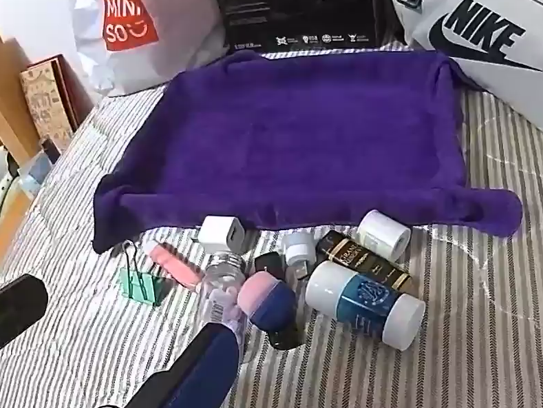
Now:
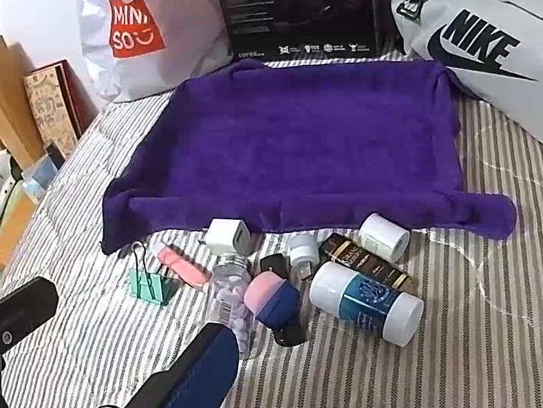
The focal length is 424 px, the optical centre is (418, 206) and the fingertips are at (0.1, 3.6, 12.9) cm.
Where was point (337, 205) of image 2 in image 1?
[334, 202]
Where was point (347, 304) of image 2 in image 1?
[345, 306]
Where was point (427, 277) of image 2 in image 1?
[429, 277]
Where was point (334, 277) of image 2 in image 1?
[331, 277]
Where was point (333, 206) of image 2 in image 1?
[330, 202]
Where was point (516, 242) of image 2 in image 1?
[522, 240]
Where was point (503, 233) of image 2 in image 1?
[508, 230]
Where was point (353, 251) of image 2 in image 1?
[351, 249]
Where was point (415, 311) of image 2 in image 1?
[416, 313]
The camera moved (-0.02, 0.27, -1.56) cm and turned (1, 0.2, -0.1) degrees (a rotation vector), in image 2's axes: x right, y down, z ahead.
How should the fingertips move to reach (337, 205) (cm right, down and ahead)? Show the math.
In image 1: (334, 202)
Lens distortion: small
With the camera's turn undone = (334, 202) rotated by (-1, -0.2, 0.1) degrees = (332, 209)
Shift in x = 332 − 337 = -5 px, too small to triangulate
Depth ≈ 33.5 cm
Right of the camera = (x − centre x) × depth / focal length = (337 − 418) × 33.5 / 424 = -6.4 cm
Down from the camera = (y − centre y) × depth / focal length = (205 − 206) × 33.5 / 424 = -0.1 cm
Offset = (right, down, depth) − fingertips = (-6.4, -0.1, 33.5) − (0.1, 3.6, 12.9) = (-6.5, -3.7, 20.6) cm
If I closed now, would that point be between the fingertips? no
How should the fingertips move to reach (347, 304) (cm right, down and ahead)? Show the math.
In image 1: (345, 306)
Lens distortion: small
With the camera's turn undone = (345, 306) rotated by (-1, -0.2, 0.1) degrees = (343, 314)
Shift in y = 314 − 304 = 10 px
Pixels from centre = 314 − 206 = 108 px
Depth = (focal length × move down − pixels from centre × move ahead) / shift = (424 × 0.27 − 108 × (-1.56)) / 10 = (114.48 − (-168.48)) / 10 = 282.96 / 10 = 28.3 cm
Right of the camera ≈ -4.9 cm
Down from the camera ≈ 6.7 cm
Offset = (right, down, depth) − fingertips = (-4.9, 6.7, 28.3) − (0.1, 3.6, 12.9) = (-5.0, 3.1, 15.4) cm
If I closed now, would that point be between the fingertips? no
